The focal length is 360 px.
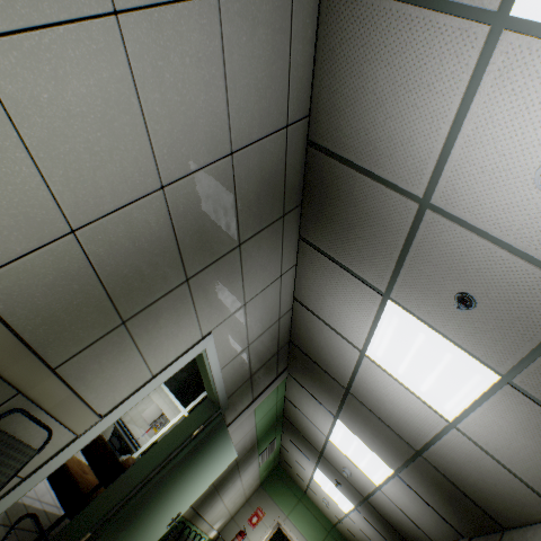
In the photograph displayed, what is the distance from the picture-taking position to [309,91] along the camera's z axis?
7.72 ft

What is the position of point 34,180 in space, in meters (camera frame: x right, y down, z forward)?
(-0.95, -0.37, 1.50)

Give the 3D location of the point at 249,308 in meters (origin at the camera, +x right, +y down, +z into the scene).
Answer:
(-0.19, 0.36, 3.56)

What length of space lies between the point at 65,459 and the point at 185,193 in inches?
84.5

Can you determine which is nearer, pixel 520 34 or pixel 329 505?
pixel 520 34

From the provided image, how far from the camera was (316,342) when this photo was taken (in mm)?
4392

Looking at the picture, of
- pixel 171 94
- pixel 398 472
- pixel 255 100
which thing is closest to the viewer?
pixel 171 94

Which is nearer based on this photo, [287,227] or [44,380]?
[44,380]

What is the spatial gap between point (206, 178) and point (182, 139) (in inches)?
12.8

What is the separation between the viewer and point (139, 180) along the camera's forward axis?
1841mm

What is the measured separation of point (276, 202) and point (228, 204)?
0.53 m

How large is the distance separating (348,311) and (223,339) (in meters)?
1.24

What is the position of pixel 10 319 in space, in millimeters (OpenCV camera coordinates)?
(-1224, 225, 1801)

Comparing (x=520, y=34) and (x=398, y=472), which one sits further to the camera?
(x=398, y=472)

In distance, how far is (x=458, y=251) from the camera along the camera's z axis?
220 cm

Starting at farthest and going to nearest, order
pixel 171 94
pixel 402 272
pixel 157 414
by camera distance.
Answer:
1. pixel 157 414
2. pixel 402 272
3. pixel 171 94

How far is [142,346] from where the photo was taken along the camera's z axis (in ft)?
8.77

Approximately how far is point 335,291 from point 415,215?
1334 mm

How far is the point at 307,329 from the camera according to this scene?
4.39m

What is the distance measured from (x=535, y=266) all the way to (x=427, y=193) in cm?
71

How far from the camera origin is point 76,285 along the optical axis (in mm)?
1951

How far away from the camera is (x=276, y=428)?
301 inches

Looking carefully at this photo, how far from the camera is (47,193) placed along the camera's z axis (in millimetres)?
1566
